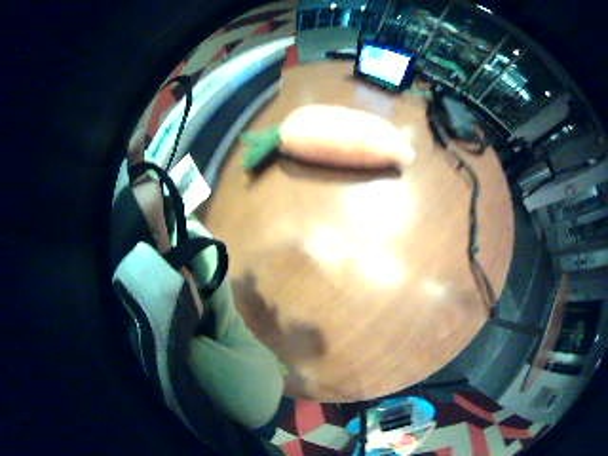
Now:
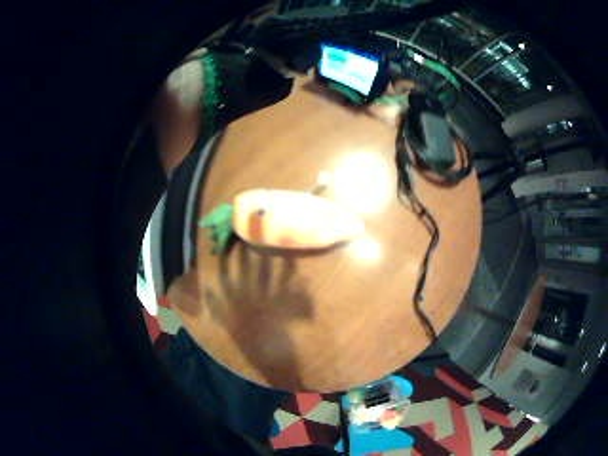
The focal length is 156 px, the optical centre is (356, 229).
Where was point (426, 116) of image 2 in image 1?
[449, 101]
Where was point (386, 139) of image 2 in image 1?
[418, 115]
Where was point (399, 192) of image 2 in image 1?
[436, 150]
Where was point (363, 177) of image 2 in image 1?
[405, 133]
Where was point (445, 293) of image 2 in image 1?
[492, 252]
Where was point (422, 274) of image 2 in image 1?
[472, 223]
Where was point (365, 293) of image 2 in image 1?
[417, 234]
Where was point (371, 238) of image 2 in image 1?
[417, 178]
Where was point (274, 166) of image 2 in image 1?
hidden
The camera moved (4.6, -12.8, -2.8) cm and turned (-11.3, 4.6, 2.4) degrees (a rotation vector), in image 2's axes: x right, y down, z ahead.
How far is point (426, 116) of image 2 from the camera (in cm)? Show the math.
In image 1: (449, 101)
Lens distortion: too large to triangulate
Depth ≈ 19.8 cm
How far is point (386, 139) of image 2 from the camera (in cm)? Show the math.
In image 1: (418, 115)
Lens distortion: too large to triangulate
Depth ≈ 22.3 cm
